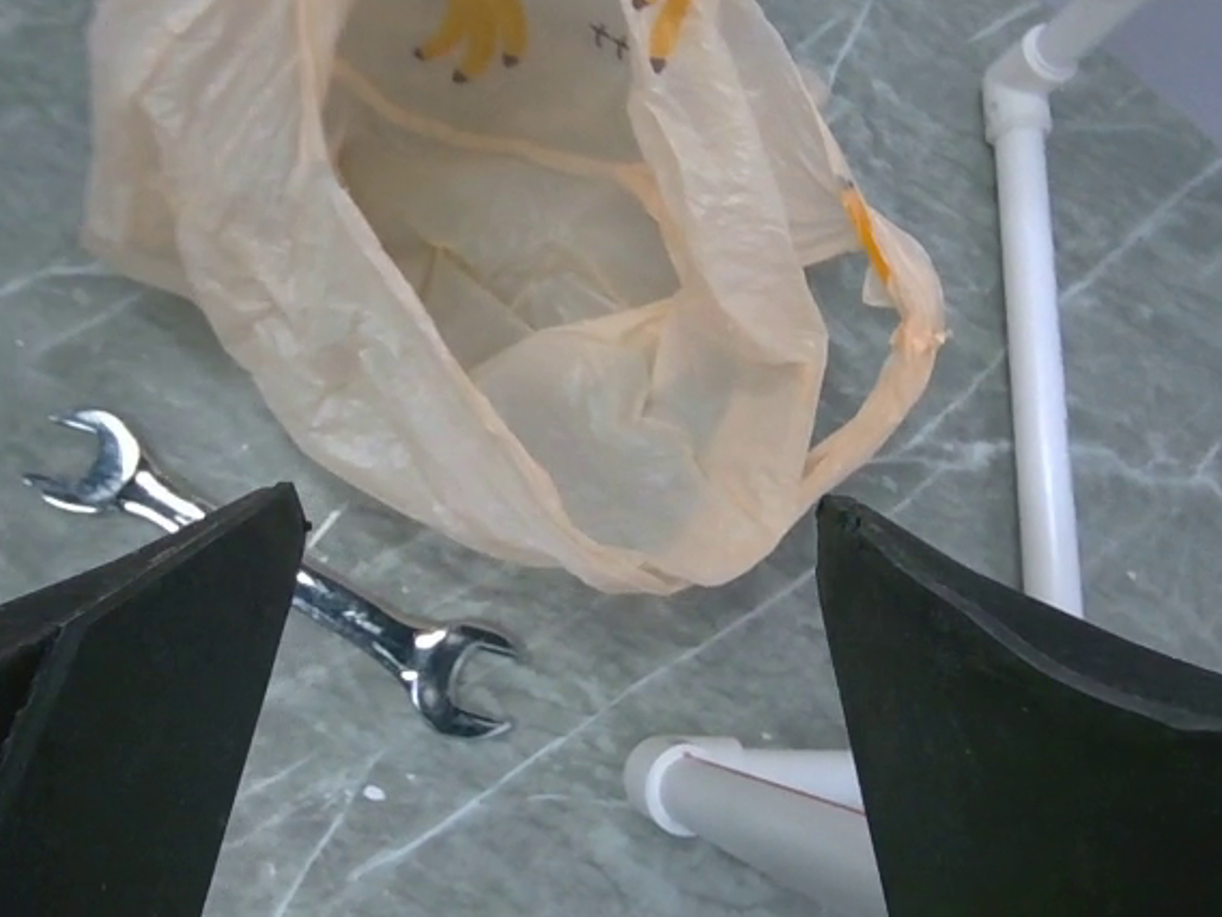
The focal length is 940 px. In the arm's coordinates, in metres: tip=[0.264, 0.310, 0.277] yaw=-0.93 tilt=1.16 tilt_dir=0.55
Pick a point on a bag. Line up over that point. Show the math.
Bag: pixel (519, 250)
Spot straight below the gripper: (462, 607)
Error right in the image ≈ 0.022 m
Error up in the image ≈ 0.166 m
Image right, in the arm's axes = (cos(yaw), sin(yaw)) = (cos(-0.93), sin(-0.93)) = (0.598, -0.802)
Image up, in the arm's axes = (-sin(yaw), cos(yaw)) = (0.802, 0.598)
Move = error right × image right + error up × image up = 0.022 × (0.598, -0.802) + 0.166 × (0.802, 0.598) = (0.146, 0.082) m
New position = tip + move = (0.264, 0.310) + (0.146, 0.082) = (0.410, 0.392) m
Length of the move = √(0.146² + 0.082²) = 0.167 m
Lined up before moving (within 0.02 m)? 0.167 ≥ 0.02, so no
